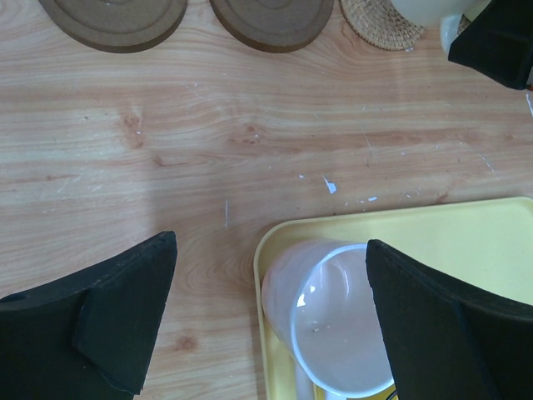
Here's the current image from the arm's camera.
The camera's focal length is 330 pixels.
[INFO] the yellow rectangular tray near (466, 233) forward offset from the fingertips along the gripper's axis: 10.2 cm
[INFO] the translucent pink plastic mug near (333, 326) vs the tan woven coaster near (379, 13) nearest fingers: the translucent pink plastic mug
[INFO] the yellow rectangular tray near (466, 233) lateral offset relative to the gripper: 18.9 cm right
